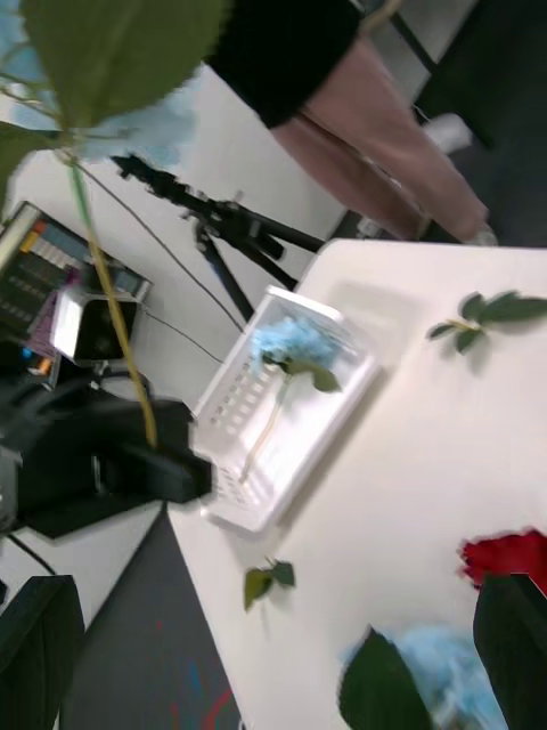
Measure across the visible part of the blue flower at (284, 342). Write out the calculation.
Physical span ~ 14.8 cm
Edge pixels: (252, 342), (336, 342)
Apparent span = 336 - 252 = 84 px
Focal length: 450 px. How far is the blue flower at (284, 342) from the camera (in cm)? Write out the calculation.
Depth = focal length * physical span / apparent span = 450 * 14.8 / 84 = 79.3 cm
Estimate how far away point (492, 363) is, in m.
0.54
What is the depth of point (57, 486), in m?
0.24
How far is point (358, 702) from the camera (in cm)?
39.8
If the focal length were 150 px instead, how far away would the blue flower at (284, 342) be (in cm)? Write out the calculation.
Depth = focal length * physical span / apparent span = 150 * 14.8 / 84 = 26.4 cm
